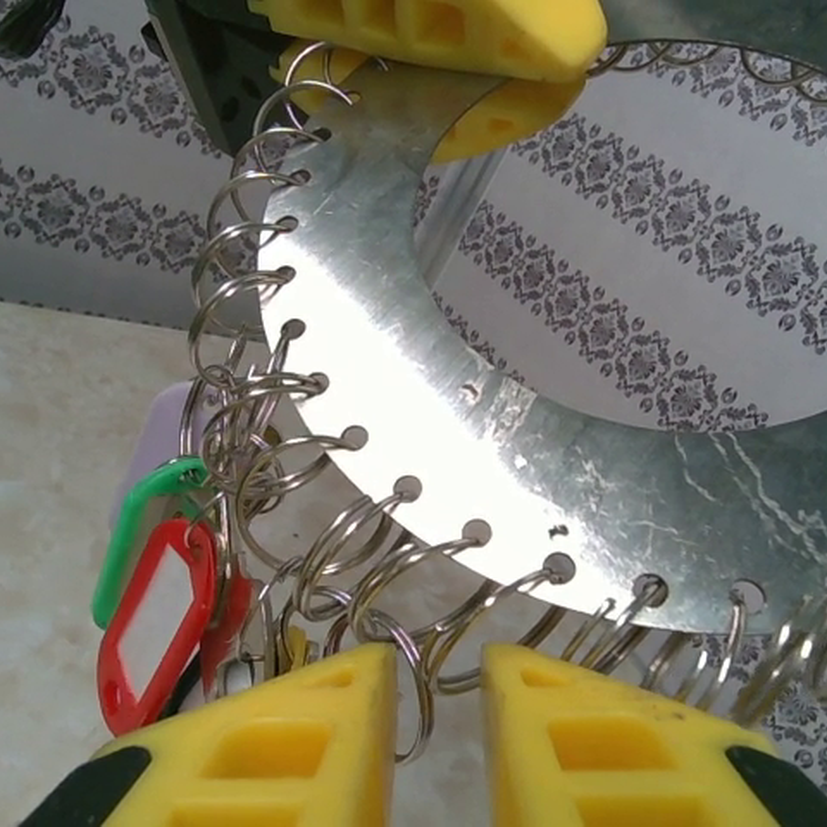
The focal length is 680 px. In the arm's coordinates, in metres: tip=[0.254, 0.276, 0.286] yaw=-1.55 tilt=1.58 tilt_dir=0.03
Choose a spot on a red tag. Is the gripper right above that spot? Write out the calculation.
Red tag: pixel (154, 629)
Going straight down, the gripper lands at: (442, 676)
Gap right in the image: about -0.039 m
Gap up in the image: about 0.025 m
Image right, in the arm's axes = (cos(yaw), sin(yaw)) = (cos(-1.55), sin(-1.55)) = (0.021, -1.000)
Image up, in the arm's axes = (-sin(yaw), cos(yaw)) = (1.000, 0.021)
Move = gap right * image right + gap up * image up = -0.039 * (0.021, -1.000) + 0.025 * (1.000, 0.021) = (0.024, 0.040) m
New position = tip + move = (0.254, 0.276) + (0.024, 0.040) = (0.278, 0.316) m
Length of the move = sqrt(0.024^2 + 0.040^2) = 0.047 m
Lined up (within 0.02 m)? 0.047 >= 0.02, so no
